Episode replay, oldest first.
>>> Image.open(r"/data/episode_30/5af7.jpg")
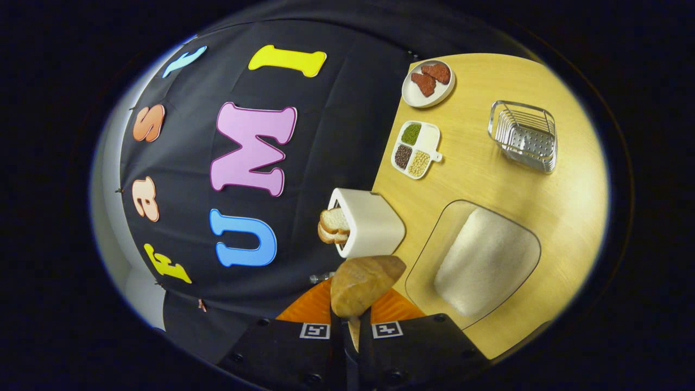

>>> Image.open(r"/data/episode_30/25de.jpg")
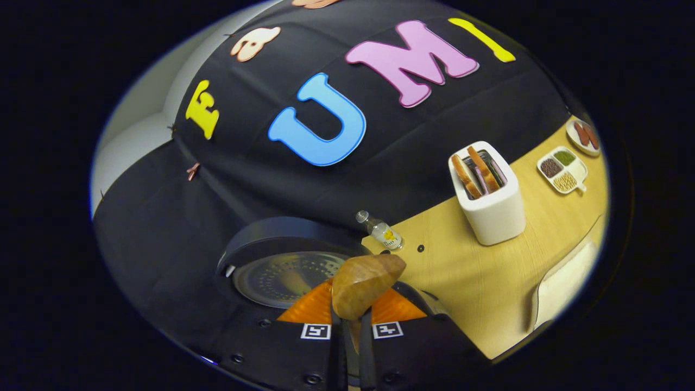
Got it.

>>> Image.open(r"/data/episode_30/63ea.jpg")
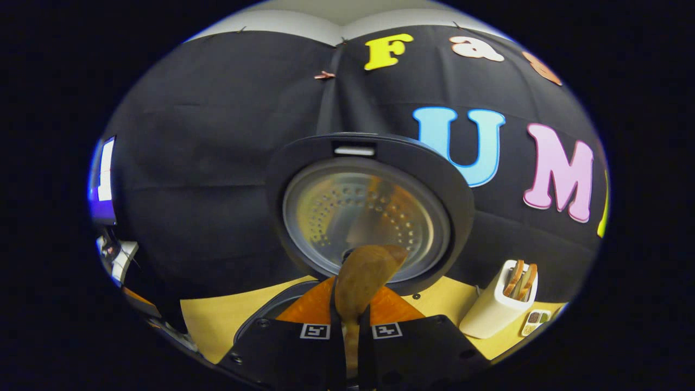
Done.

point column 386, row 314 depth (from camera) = 8.0 centimeters
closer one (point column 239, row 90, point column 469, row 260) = point column 469, row 260
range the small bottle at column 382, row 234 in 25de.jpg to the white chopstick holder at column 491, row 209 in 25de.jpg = 33.4 centimeters
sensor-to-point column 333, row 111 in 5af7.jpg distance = 57.0 centimeters
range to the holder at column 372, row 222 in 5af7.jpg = 39.3 centimeters
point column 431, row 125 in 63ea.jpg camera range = 52.7 centimeters
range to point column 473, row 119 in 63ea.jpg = 41.8 centimeters
